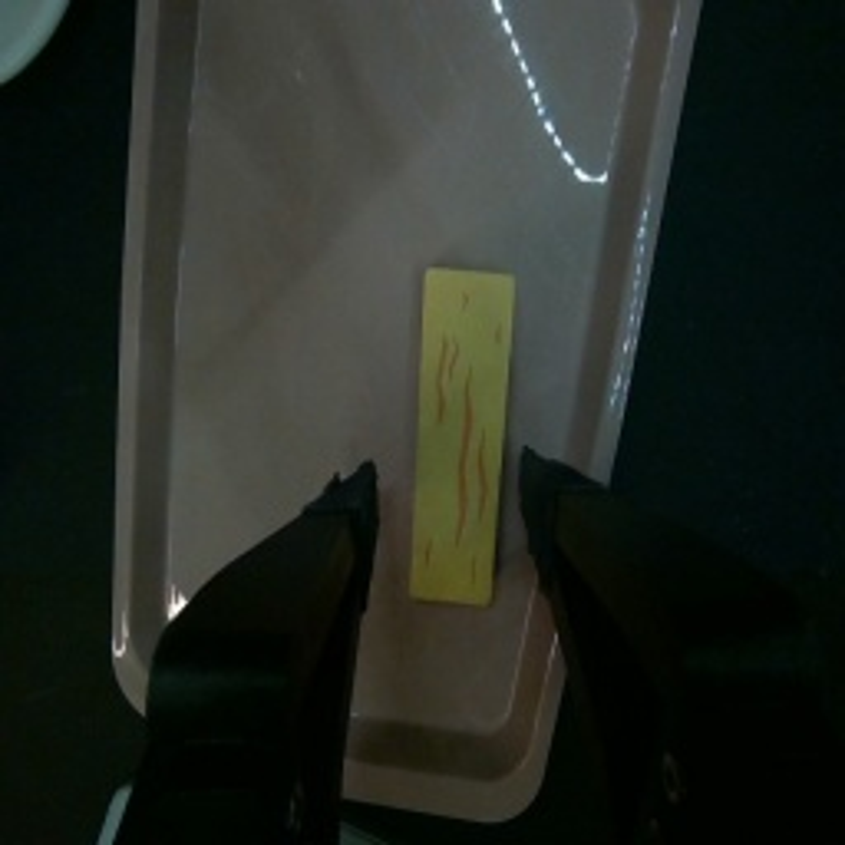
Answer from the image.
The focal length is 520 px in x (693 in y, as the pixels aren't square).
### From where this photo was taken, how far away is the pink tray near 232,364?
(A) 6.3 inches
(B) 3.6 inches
A

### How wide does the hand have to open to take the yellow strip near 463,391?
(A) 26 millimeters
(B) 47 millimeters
A

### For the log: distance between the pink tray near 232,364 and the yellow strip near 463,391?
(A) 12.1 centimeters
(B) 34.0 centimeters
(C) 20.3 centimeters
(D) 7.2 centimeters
D

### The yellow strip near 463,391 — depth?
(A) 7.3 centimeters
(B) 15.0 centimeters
B

